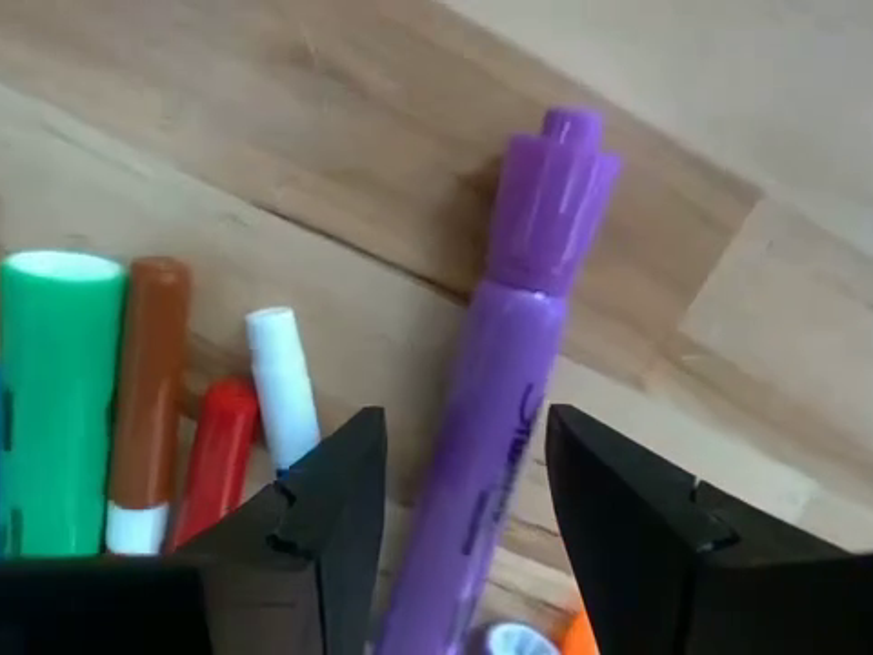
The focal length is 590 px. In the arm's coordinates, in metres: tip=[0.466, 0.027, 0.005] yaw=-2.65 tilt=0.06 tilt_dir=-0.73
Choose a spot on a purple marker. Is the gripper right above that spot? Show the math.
Purple marker: pixel (497, 393)
Spot straight below the gripper: (474, 429)
Offset right in the image ≈ 0.004 m
Offset up in the image ≈ 0.009 m
Image right, in the arm's axes = (cos(yaw), sin(yaw)) = (cos(-2.65), sin(-2.65)) = (-0.882, -0.472)
Image up, in the arm's axes = (-sin(yaw), cos(yaw)) = (0.472, -0.882)
Move = offset right * image right + offset up * image up = 0.004 * (-0.882, -0.472) + 0.009 * (0.472, -0.882) = (0.001, -0.010) m
Target = tip + move = (0.466, 0.027) + (0.001, -0.010) = (0.467, 0.017) m
Distance to move = sqrt(0.001^2 + (-0.010)^2) = 0.010 m
Lined up (within 0.02 m)? 0.010 < 0.02, so yes
